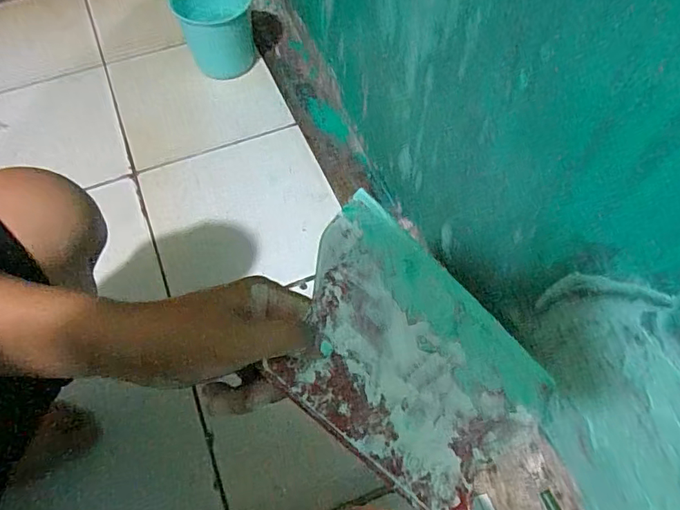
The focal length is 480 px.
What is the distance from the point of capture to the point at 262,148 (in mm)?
851

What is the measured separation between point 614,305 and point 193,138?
2.666 ft

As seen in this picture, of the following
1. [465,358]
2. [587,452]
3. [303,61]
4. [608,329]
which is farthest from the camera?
[303,61]

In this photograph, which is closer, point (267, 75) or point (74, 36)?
point (267, 75)

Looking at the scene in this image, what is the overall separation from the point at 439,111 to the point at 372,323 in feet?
1.07

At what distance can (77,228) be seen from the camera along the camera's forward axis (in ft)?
1.29

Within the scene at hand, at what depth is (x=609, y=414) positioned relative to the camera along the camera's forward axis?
1.430 feet

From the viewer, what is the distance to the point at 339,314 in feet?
1.00

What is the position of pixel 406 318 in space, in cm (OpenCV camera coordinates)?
(4.5, 4.3, 32.6)

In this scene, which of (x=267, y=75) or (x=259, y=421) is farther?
(x=267, y=75)

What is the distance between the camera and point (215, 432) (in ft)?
2.02

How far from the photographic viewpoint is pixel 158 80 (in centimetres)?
98.8

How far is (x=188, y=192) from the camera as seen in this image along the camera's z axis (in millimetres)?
805

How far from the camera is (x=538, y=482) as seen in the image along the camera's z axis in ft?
1.93

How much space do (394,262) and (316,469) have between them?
0.38 m

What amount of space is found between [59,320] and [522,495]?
0.55 meters

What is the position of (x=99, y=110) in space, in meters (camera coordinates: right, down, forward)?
(-0.471, -0.282, 0.936)

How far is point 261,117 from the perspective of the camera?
36.96 inches

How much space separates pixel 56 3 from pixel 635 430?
4.393ft

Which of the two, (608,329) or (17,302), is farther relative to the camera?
(608,329)

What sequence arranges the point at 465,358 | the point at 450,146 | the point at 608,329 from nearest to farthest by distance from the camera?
the point at 465,358
the point at 608,329
the point at 450,146

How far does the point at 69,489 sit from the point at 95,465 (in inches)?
1.45

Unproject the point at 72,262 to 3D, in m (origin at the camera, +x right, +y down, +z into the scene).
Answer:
(-0.216, 0.006, 0.382)
